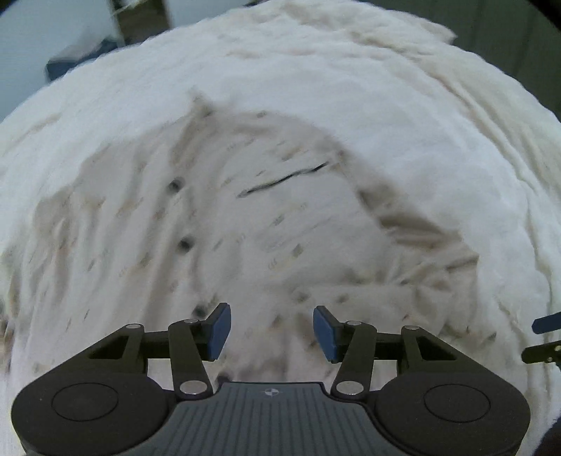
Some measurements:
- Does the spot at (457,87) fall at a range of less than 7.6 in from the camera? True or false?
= false
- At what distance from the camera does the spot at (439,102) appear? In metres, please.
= 0.355
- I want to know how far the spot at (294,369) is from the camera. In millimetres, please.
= 205
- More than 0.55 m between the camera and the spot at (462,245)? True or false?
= false
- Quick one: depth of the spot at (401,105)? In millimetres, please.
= 346
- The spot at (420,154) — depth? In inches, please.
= 11.8
